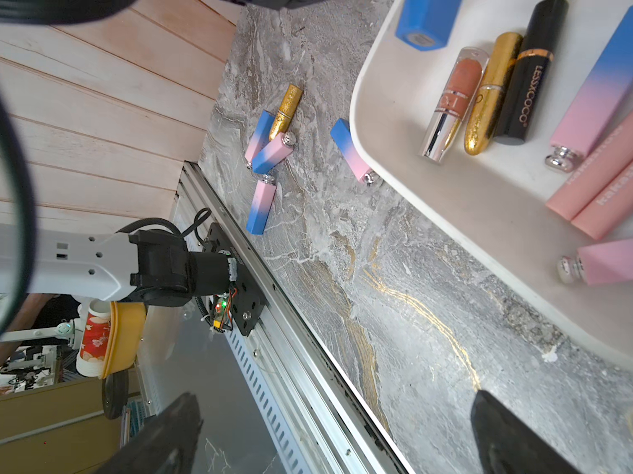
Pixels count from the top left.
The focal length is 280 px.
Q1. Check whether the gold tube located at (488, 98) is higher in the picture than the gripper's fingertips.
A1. Yes.

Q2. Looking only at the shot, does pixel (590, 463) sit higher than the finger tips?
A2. No.

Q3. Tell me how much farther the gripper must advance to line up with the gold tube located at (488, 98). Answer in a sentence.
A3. I'd say 6.1 inches.

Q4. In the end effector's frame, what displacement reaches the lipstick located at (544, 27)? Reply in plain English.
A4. About 5.0 inches to the right, 4.9 inches up and 6.1 inches forward.

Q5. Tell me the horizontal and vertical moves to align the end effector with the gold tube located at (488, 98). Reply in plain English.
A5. 4.0 inches to the right and 3.4 inches up, then it's aligned.

